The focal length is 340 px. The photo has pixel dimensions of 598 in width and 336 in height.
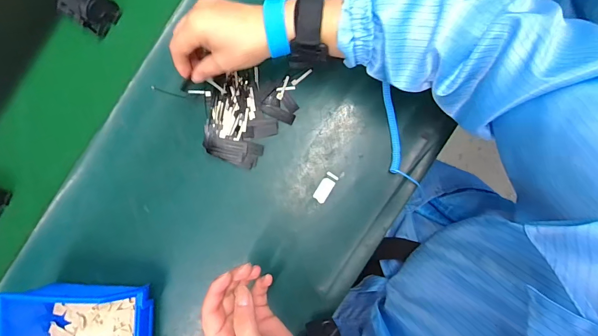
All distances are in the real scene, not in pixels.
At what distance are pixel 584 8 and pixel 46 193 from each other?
0.833 metres

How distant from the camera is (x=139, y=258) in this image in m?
0.426

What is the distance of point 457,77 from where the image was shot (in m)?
0.280

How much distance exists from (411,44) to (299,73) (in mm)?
159

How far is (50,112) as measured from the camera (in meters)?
0.455

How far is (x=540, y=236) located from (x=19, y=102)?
57.3 cm

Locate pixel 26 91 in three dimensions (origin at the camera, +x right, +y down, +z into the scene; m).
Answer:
(-0.355, -0.099, 0.445)

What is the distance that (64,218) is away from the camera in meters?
0.411

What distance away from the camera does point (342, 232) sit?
40.1cm

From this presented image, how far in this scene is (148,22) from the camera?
44.6 cm

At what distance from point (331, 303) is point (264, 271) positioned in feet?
0.287

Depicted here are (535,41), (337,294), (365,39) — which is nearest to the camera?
(535,41)

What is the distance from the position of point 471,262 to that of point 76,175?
0.430m

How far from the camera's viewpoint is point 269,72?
0.416 metres

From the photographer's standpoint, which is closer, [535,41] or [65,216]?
[535,41]

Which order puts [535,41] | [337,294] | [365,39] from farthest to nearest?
[337,294] → [365,39] → [535,41]

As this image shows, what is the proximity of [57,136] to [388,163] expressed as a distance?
43.5cm

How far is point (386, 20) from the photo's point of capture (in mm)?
270

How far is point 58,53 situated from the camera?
441 millimetres

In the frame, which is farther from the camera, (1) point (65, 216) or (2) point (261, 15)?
(1) point (65, 216)

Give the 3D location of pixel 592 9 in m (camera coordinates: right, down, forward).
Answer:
(0.441, -0.239, 0.516)

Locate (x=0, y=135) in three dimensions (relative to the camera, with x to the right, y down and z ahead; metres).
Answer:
(-0.388, -0.043, 0.446)
